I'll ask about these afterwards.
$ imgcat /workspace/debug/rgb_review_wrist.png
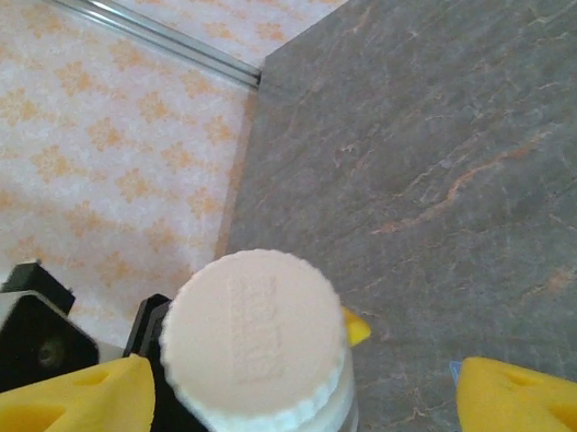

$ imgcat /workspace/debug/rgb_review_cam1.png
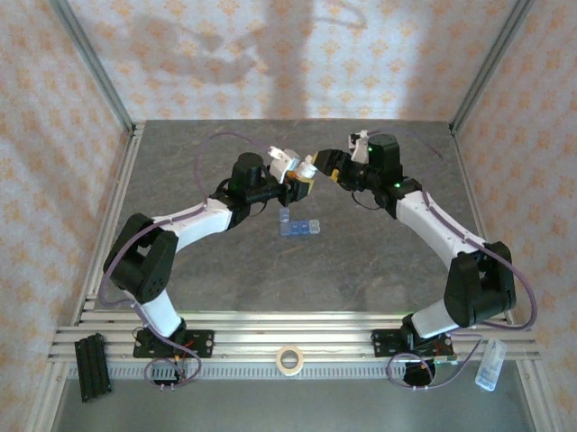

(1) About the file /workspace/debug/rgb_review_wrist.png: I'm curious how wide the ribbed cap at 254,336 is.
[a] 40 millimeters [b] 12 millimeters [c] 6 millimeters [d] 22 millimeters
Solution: [a] 40 millimeters
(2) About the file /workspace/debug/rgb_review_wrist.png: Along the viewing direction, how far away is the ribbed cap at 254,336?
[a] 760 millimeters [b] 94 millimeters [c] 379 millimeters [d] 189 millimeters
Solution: [b] 94 millimeters
